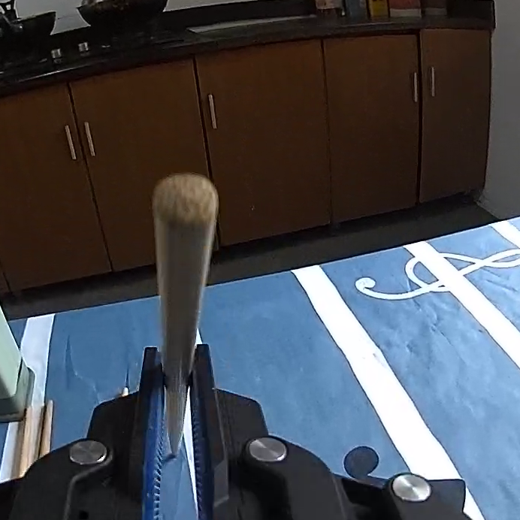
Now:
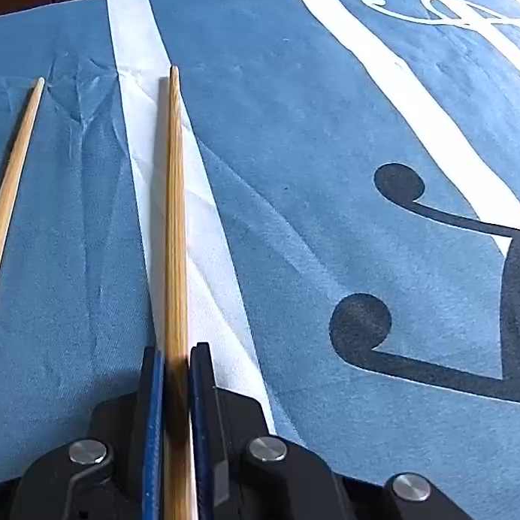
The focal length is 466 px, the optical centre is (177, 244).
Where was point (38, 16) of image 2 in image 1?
[109, 316]
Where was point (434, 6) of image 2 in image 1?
[416, 272]
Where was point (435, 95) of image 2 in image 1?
[401, 377]
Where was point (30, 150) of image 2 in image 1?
hidden
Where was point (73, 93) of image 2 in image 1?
hidden
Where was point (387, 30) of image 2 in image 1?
[372, 316]
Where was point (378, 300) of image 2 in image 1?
out of view
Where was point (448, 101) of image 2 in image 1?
[410, 381]
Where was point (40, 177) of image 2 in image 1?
hidden
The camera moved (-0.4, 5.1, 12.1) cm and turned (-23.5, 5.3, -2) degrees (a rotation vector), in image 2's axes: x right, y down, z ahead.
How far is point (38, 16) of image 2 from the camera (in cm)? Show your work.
Same point in image 1: (109, 316)
Lens distortion: too large to triangulate
Depth ≈ 28.9 cm
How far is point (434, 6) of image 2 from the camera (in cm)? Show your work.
Same point in image 1: (416, 272)
Lens distortion: too large to triangulate
Depth ≈ 29.0 cm
